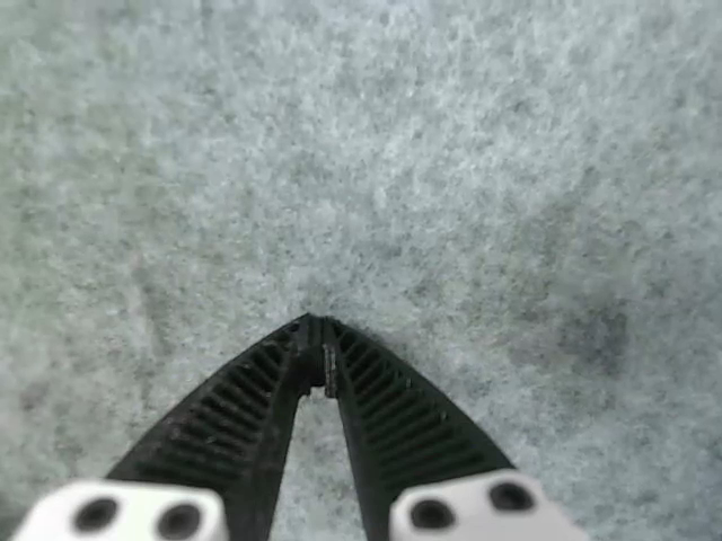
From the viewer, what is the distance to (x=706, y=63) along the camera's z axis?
0.10 metres

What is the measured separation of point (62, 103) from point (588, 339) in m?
0.12

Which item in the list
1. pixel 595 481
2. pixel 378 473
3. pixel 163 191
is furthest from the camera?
pixel 595 481

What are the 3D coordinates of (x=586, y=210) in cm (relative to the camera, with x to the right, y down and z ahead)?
(4.8, -1.1, 10.7)

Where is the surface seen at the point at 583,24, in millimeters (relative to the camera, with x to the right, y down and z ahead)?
(42, -43, 94)

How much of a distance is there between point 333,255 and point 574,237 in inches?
2.03

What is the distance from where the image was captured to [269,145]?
0.342 feet

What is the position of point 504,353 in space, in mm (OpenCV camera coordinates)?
(35, 21, 120)

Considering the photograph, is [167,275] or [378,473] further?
[167,275]

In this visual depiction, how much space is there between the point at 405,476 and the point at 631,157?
0.07 meters

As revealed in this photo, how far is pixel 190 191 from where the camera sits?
108mm

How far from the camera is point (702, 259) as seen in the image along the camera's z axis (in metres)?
0.11

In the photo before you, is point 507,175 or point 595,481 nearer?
point 507,175

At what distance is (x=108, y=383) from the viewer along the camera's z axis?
0.416 feet

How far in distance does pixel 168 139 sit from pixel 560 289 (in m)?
0.09

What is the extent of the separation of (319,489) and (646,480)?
0.09 m

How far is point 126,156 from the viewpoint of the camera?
0.11 m

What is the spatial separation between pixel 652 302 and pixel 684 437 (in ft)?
0.13

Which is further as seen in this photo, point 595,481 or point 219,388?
point 595,481

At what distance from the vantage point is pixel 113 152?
0.11 metres

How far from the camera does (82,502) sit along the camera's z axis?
0.241ft

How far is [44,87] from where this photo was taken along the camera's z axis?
102mm

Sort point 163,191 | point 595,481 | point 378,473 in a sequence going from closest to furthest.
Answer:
1. point 378,473
2. point 163,191
3. point 595,481
